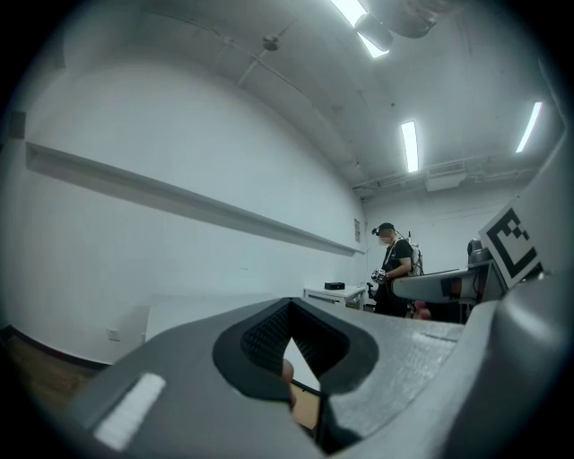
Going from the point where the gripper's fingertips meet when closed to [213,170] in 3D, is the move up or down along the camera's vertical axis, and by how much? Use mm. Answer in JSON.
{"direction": "up", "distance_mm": 514}

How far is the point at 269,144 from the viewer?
1.373 meters

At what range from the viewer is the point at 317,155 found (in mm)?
2108

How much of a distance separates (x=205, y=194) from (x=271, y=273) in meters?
0.944

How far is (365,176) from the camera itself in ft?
8.595

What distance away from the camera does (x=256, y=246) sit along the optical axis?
1261 mm

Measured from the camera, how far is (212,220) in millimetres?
1006

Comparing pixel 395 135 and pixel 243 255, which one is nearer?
pixel 243 255

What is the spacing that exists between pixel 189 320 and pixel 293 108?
2.416 metres

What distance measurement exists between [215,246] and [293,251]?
0.895 metres

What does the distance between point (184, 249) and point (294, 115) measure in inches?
84.38

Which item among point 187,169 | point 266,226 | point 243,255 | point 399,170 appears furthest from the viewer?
point 399,170

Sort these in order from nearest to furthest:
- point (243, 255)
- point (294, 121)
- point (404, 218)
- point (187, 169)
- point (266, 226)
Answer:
point (187, 169) → point (243, 255) → point (266, 226) → point (294, 121) → point (404, 218)

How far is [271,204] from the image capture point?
1288 mm

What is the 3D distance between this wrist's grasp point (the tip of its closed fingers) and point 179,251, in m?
1.049

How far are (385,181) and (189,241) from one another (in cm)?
372.3

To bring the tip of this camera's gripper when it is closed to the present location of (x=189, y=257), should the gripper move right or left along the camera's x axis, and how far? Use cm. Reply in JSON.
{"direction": "left", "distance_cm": 72.4}

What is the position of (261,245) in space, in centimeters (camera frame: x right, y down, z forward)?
(-26.0, 14.9, 130.7)

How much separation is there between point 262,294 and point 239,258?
0.390 m

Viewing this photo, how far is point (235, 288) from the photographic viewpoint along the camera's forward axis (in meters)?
1.059

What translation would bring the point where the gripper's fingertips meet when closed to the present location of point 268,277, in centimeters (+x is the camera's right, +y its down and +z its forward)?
(-20.2, 42.6, 120.2)

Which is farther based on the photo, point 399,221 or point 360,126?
point 399,221

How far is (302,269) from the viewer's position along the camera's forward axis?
1678mm

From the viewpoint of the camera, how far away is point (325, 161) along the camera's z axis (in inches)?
90.08

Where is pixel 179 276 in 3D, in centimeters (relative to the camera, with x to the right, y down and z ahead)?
(-76.4, 33.0, 78.1)

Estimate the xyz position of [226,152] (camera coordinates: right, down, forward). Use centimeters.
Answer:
(-52.6, -66.4, 101.1)

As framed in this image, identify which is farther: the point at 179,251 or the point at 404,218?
the point at 404,218
